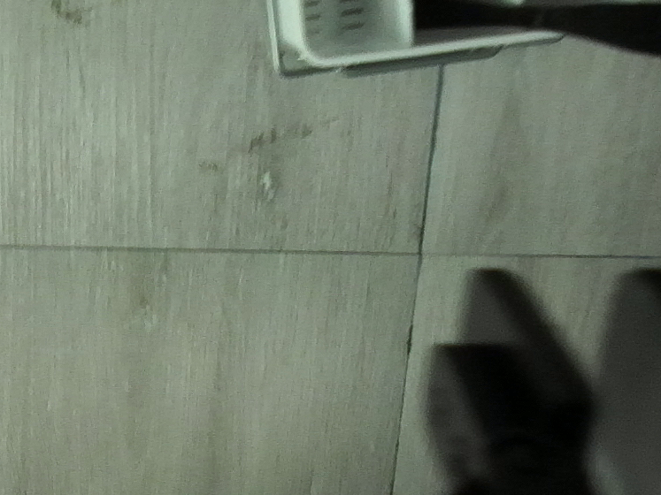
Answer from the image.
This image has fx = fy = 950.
Which one's nearer, the white holder at x=347, y=18 or pixel x=656, y=199? white holder at x=347, y=18
Which one's nearer, pixel x=268, y=157 or pixel x=636, y=466? pixel x=636, y=466
Which one's nearer, pixel x=660, y=306 or pixel x=579, y=160? pixel x=660, y=306
Which one's nearer, pixel x=210, y=482 or pixel x=624, y=425? pixel x=624, y=425
